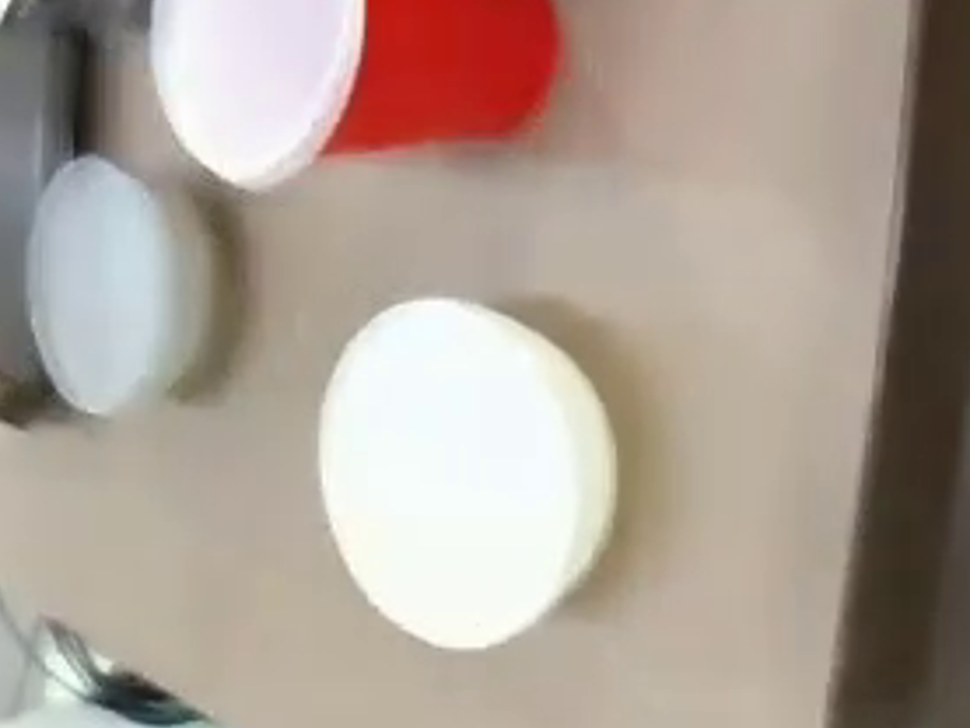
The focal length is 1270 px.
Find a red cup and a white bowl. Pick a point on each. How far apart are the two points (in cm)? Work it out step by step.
Red cup: pixel (320, 33), depth ≈ 34.0 cm
White bowl: pixel (120, 271), depth ≈ 53.5 cm
Gap in the image plane ≈ 13.2 cm
Depth gap = 53.5 − 34.0 = 19.5 cm
Distance = √(gap in the image plane² + depth gap²) = √(13.2² + 19.5²) = 23.5 cm
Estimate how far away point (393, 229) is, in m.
0.48
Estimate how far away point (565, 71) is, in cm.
41.7
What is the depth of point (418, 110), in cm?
37.2
